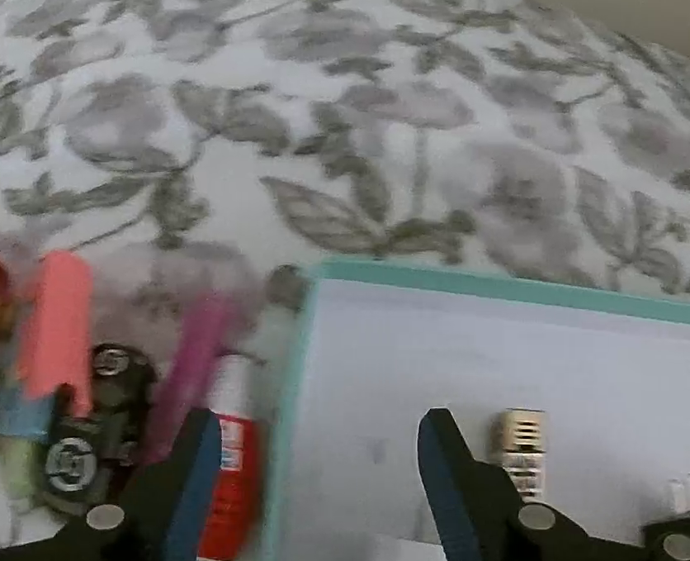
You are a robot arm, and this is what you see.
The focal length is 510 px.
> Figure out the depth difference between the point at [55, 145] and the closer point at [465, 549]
approximately 151 mm
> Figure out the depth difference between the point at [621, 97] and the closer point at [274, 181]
approximately 51 mm
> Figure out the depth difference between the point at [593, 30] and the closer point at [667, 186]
approximately 61 mm
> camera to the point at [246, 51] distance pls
approximately 274 mm
